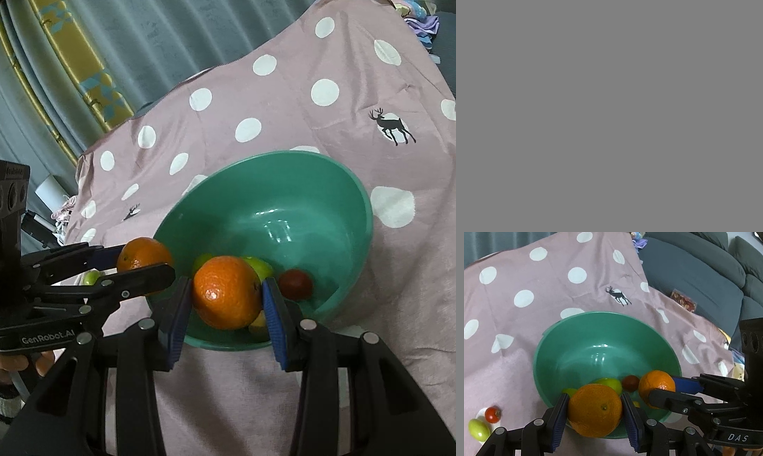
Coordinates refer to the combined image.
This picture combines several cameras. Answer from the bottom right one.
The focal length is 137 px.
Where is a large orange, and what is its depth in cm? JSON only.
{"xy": [594, 410], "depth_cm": 9.1}
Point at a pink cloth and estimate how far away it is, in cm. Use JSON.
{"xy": [508, 298], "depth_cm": 34.3}
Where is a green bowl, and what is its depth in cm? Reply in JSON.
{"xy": [574, 342], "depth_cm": 24.7}
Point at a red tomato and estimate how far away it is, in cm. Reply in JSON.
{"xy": [631, 382], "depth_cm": 21.6}
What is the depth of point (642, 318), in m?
0.405
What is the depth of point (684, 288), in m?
0.449
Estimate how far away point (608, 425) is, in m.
0.090
